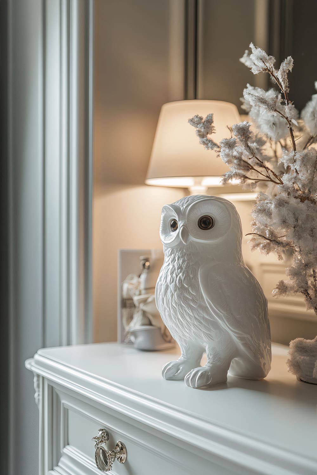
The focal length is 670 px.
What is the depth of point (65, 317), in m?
1.493
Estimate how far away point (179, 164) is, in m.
1.395
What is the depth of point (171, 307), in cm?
108.5
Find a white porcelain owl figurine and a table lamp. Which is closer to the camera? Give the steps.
White porcelain owl figurine: pixel (211, 295), depth ≈ 104.0 cm
Table lamp: pixel (187, 148), depth ≈ 140.9 cm
Compare the depths: 104.0 < 140.9
Closer to the camera: white porcelain owl figurine
